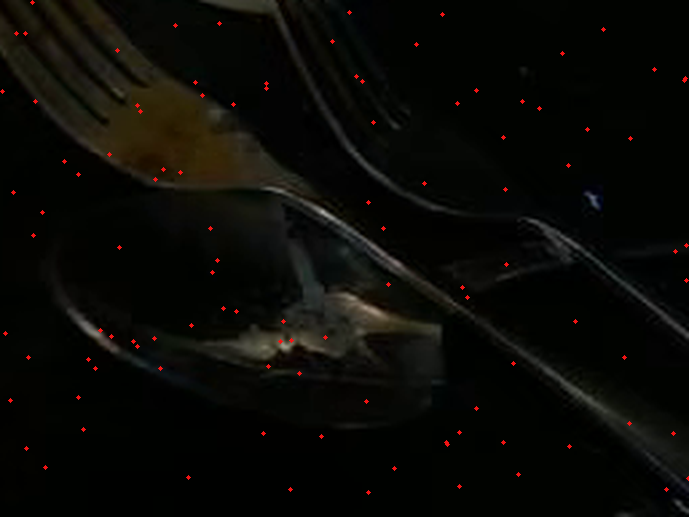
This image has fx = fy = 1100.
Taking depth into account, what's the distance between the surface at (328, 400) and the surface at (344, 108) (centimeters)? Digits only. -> 4.6
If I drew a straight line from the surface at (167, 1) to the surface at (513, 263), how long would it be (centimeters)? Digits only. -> 8.0
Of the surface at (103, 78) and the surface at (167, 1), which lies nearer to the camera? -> surface at (103, 78)
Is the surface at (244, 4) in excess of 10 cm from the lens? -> yes
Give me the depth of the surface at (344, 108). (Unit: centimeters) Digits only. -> 14.7
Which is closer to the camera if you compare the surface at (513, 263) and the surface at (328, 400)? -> surface at (328, 400)
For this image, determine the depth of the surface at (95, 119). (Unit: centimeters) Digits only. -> 12.3
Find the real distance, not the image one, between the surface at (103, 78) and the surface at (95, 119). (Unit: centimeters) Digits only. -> 1.0
